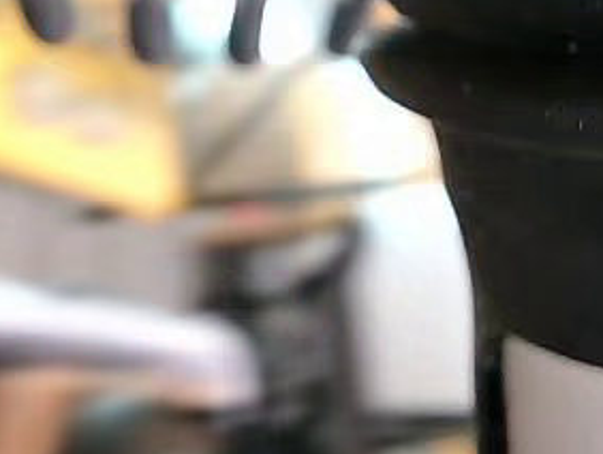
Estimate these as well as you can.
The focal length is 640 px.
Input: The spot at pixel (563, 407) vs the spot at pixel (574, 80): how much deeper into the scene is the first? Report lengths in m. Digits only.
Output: 0.022
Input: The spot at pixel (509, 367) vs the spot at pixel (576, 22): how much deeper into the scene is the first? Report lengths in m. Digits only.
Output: 0.028
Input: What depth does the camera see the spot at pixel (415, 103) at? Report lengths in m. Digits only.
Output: 0.073
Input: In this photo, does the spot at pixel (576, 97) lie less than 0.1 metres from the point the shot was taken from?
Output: Yes.
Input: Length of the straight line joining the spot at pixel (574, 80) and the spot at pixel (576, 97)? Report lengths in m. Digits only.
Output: 0.002
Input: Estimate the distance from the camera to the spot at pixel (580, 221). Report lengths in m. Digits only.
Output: 0.071
